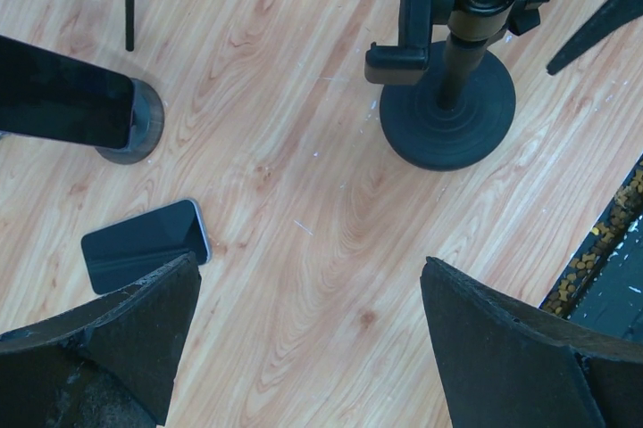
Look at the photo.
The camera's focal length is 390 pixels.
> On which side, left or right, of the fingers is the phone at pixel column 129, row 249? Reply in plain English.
Left, judging by the image.
